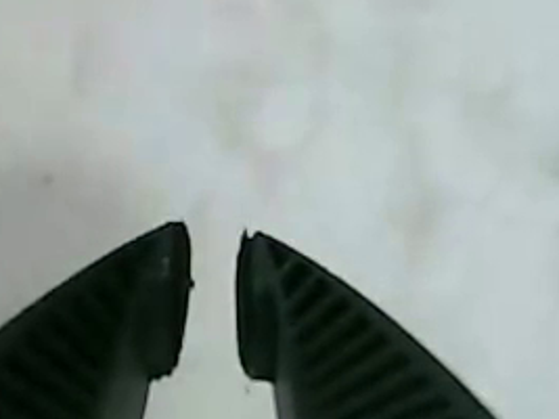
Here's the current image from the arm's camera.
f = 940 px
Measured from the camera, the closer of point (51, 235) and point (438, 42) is point (51, 235).
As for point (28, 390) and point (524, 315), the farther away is point (524, 315).
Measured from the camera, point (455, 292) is 18 cm away.
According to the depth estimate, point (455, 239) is 18 cm from the camera.
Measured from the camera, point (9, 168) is 16 cm away.
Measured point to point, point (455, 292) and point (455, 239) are 1 cm apart.
